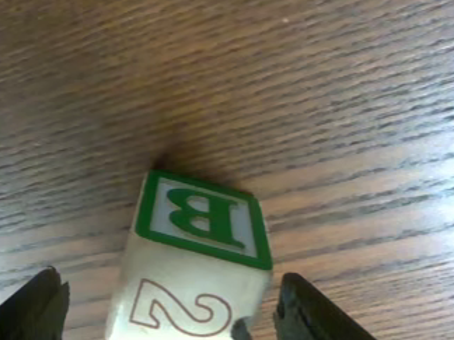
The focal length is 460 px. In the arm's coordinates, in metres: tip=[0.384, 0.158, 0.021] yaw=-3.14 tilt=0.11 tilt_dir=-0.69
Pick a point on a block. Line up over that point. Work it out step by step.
Block: at (195, 276)
Spot straight below the gripper: (167, 295)
Gap right in the picture ≈ 0.005 m
Gap up in the picture ≈ 0.008 m
Picture right, in the arm's axes = (cos(yaw), sin(yaw)) = (cos(-3.14), sin(-3.14)) = (-1.000, -0.002)
Picture up, in the arm's axes = (-sin(yaw), cos(yaw)) = (0.002, -1.000)
Move = gap right * picture right + gap up * picture up = 0.005 * (-1.000, -0.002) + 0.008 * (0.002, -1.000) = (-0.005, -0.008) m
New position = tip + move = (0.384, 0.158) + (-0.005, -0.008) = (0.379, 0.150) m
Length of the move = sqrt((-0.005)^2 + (-0.008)^2) = 0.009 m
Lined up before the move (within 0.02 m)? 0.009 < 0.02, so yes
